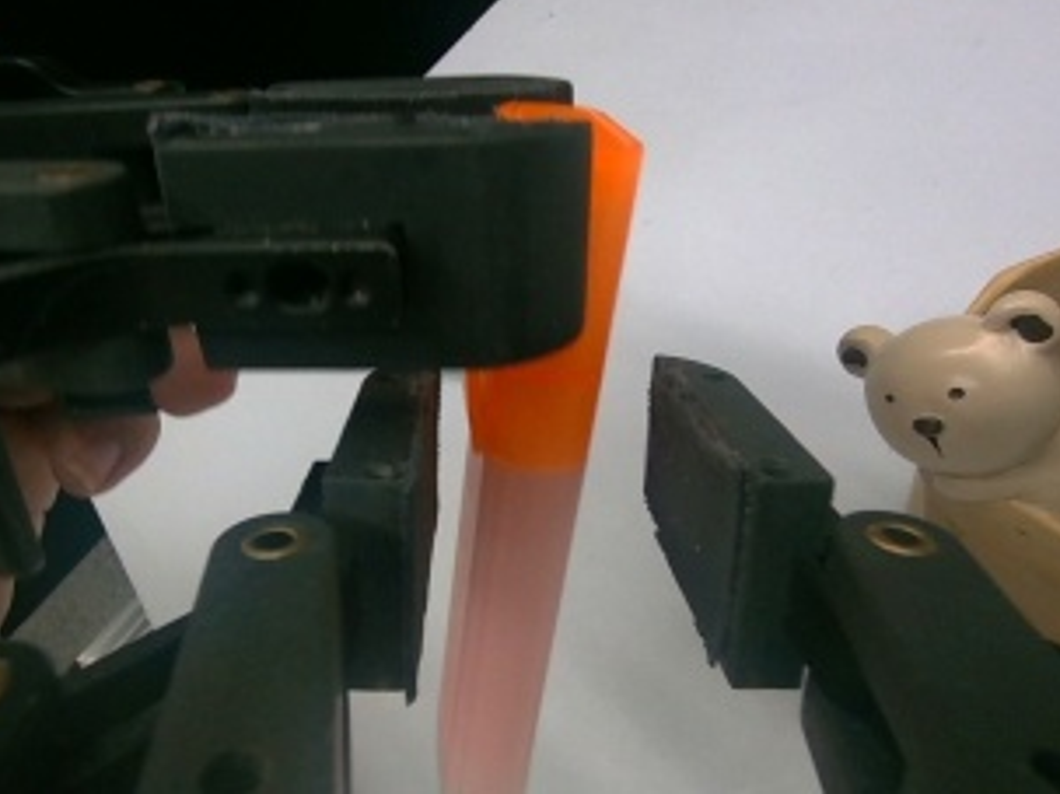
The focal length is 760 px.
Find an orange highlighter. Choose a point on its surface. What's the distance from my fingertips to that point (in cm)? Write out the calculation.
Where the fingertips would meet: at (537, 416), depth ≈ 11.2 cm
Orange highlighter: at (533, 400), depth ≈ 9.6 cm
Ahead = object depth - fingertip depth = 9.6 - 11.2 = -1.6 cm
Right of the fingertips ≈ -0.2 cm
Down from the fingertips ≈ -0.3 cm
Distance = √(ahead² + right² + down²) = √((-1.6)² + (-0.2)² + (-0.3)²) = 1.6 cm
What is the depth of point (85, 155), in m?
0.085
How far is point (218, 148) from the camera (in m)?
0.053
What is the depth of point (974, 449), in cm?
11.6
